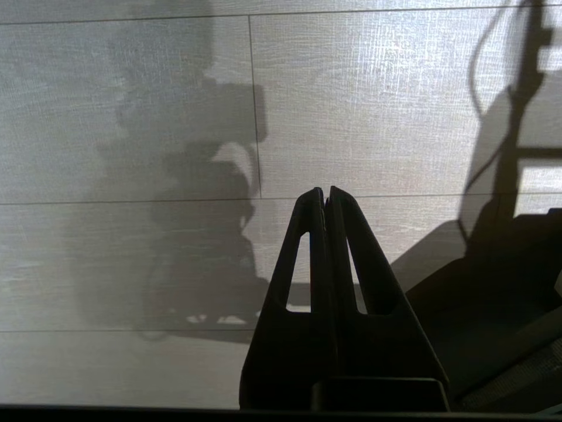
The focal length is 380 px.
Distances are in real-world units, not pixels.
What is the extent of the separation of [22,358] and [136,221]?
0.321m

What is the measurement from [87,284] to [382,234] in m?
0.394

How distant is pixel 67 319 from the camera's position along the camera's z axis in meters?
0.545

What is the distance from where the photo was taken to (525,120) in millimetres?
401

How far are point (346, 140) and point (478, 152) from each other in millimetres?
148

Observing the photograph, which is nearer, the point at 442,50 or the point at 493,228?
the point at 442,50

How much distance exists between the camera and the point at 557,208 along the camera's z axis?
0.439m

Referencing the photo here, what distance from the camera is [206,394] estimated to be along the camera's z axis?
1.936 feet

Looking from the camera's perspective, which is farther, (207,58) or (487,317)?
(487,317)

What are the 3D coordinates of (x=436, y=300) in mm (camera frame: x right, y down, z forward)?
(206, 119, 498)

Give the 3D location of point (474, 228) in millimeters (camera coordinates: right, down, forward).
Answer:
(234, 21, 454)

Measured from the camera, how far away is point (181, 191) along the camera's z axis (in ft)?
1.490

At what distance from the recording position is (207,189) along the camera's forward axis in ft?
1.480

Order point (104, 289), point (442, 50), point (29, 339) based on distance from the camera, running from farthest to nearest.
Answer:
point (29, 339)
point (104, 289)
point (442, 50)

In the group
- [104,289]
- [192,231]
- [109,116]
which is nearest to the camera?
[109,116]

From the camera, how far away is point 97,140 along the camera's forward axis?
43.6cm

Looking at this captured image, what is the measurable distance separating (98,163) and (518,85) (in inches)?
18.41

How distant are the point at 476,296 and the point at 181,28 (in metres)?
0.475

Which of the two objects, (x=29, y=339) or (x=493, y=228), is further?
(x=29, y=339)

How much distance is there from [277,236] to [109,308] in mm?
263

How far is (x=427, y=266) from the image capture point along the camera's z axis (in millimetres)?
478

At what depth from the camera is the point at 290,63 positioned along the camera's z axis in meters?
0.392

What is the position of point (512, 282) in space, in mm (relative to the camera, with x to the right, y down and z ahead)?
(297, 92, 478)
